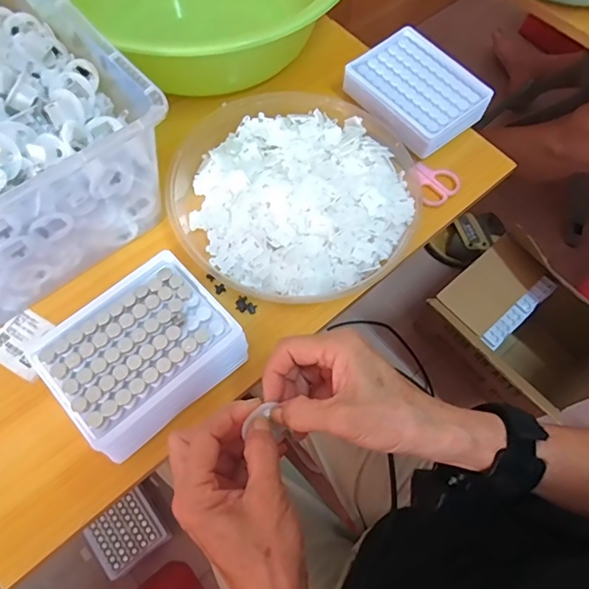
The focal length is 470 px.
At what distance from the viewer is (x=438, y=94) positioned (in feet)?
1.64

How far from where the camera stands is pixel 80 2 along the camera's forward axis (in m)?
0.56

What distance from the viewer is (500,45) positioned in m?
1.17

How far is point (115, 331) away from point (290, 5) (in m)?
0.48

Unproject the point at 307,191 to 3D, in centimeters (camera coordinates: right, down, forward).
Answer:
(1.2, -9.5, 43.2)

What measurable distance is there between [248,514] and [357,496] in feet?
0.91

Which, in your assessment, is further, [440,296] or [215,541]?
[440,296]

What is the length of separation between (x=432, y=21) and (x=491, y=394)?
3.099 feet

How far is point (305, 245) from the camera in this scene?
42.5cm

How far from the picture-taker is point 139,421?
343 millimetres

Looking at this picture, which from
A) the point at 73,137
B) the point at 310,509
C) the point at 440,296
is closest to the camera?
the point at 73,137

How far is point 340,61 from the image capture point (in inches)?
23.14

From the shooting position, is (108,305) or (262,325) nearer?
(108,305)

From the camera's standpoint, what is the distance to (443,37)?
1.23 m

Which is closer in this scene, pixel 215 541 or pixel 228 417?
pixel 215 541

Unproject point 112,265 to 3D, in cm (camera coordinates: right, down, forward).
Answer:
(-17.4, -2.8, 44.8)

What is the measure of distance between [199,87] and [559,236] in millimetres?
851

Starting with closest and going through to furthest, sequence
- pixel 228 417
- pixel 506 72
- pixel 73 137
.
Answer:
pixel 228 417 < pixel 73 137 < pixel 506 72

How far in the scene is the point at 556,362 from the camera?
3.099 feet

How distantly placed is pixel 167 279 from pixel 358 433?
19.2 cm

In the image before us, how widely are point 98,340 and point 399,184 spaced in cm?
30.4

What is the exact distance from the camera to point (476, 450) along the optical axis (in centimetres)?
28.7

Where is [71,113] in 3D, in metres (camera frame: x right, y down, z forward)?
(-0.170, -0.137, 0.357)
